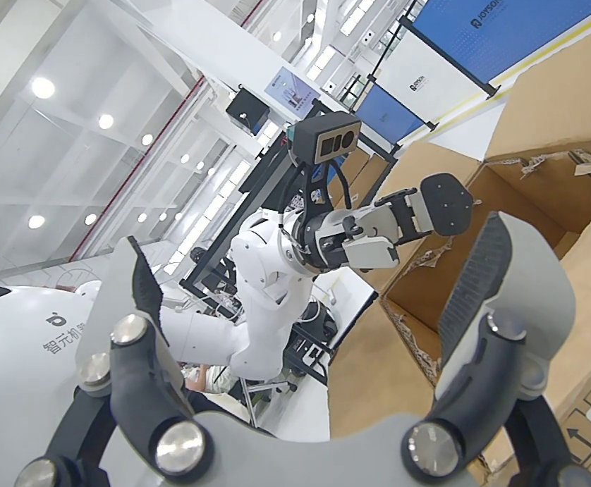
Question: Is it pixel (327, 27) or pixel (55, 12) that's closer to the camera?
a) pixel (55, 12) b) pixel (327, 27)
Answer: a

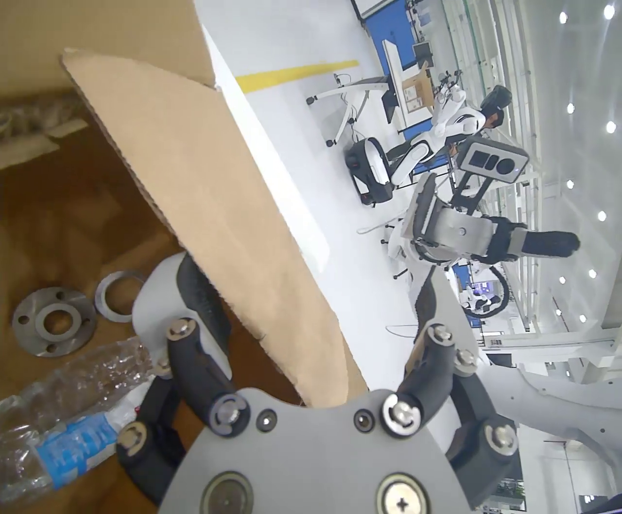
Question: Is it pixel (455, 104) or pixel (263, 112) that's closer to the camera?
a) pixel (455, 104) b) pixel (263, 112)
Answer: b

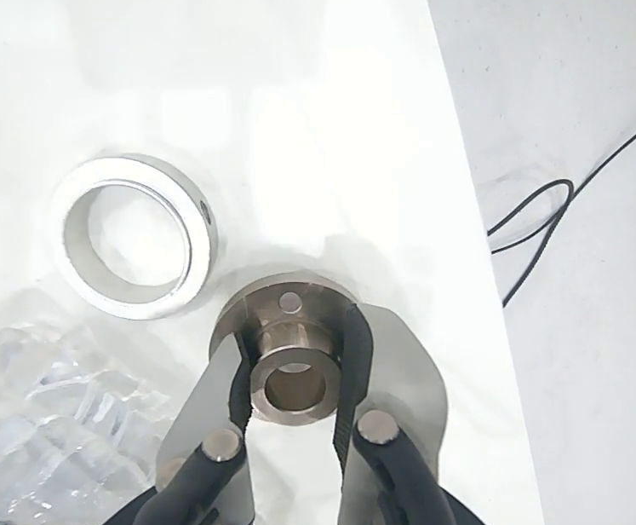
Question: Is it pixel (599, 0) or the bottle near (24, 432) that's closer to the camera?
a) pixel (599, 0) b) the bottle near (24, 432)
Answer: b

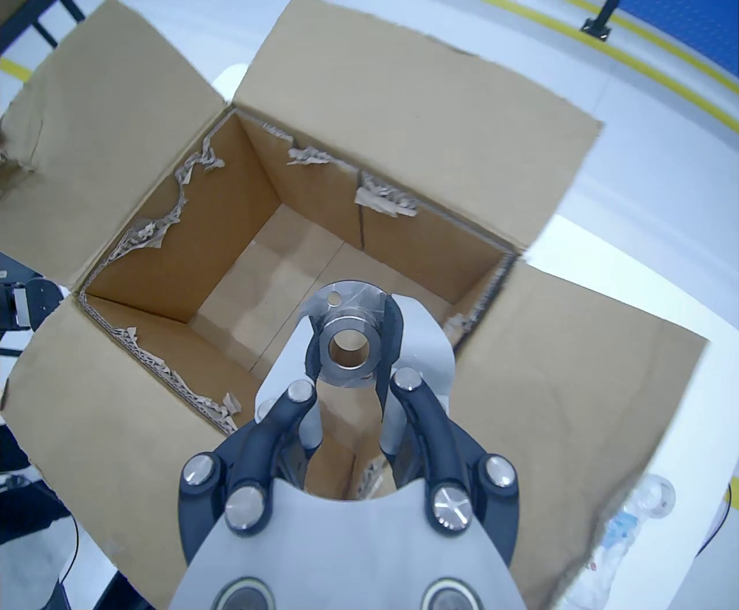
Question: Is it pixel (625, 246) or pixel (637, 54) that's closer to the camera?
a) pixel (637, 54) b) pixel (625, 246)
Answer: b

